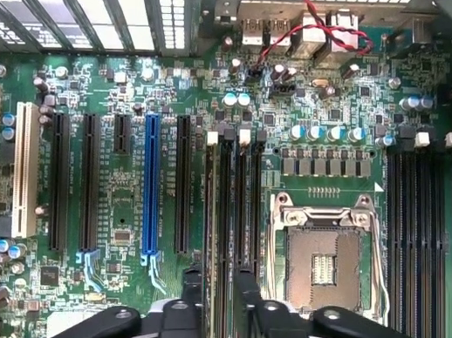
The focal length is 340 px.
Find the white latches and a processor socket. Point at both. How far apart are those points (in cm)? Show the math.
White latches: at (213, 138), depth ≈ 21.2 cm
Processor socket: at (322, 270), depth ≈ 22.8 cm
Gap across the image ≈ 11.4 cm
Depth gap = 22.8 − 21.2 = 1.6 cm
Distance = √(gap across the image² + depth gap²) = √(11.4² + 1.6²) = 11.5 cm
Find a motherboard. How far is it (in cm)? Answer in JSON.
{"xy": [122, 84], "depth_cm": 23.3}
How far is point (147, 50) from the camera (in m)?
0.229
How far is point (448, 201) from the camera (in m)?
0.232
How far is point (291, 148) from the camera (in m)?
0.232
